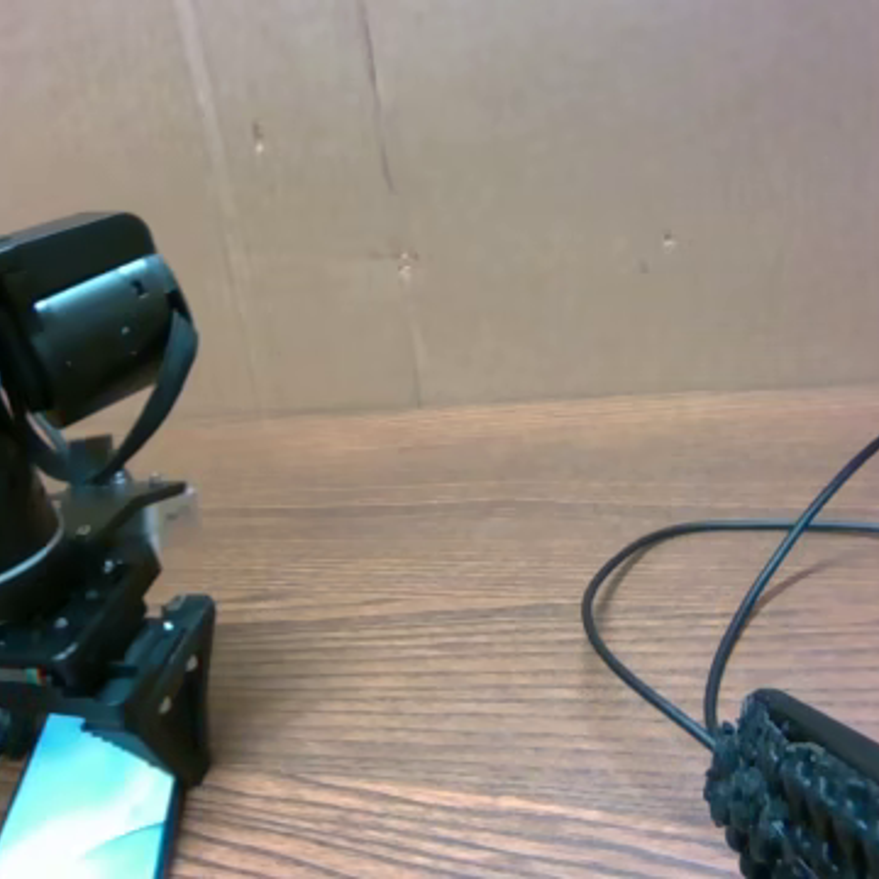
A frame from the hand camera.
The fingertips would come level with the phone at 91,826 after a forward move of 134 mm.
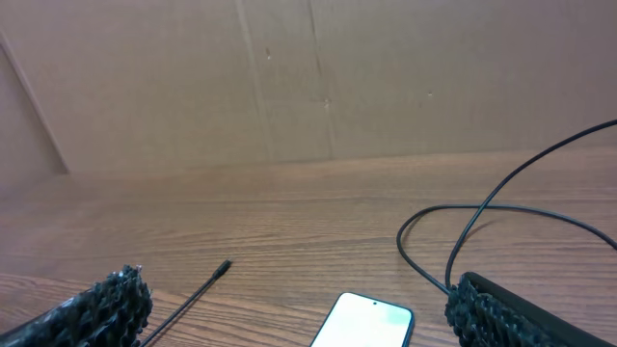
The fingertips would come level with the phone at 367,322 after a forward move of 126 mm.
